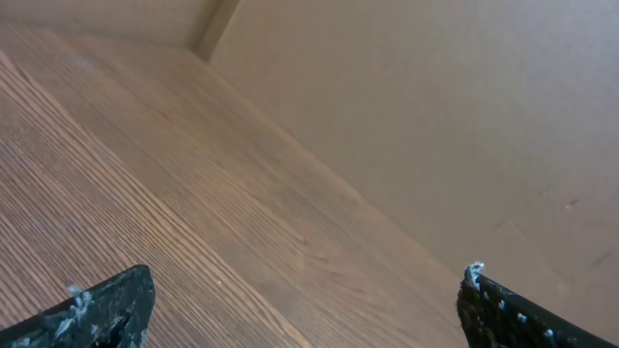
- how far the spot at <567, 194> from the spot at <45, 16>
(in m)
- ~0.856 m
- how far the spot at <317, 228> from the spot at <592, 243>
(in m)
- ~0.474 m
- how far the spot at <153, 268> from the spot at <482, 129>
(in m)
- ~0.539 m
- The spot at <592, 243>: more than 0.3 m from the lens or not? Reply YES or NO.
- YES
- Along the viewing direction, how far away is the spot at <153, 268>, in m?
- ~0.264 m
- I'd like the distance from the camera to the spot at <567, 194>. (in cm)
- ~52.2 cm
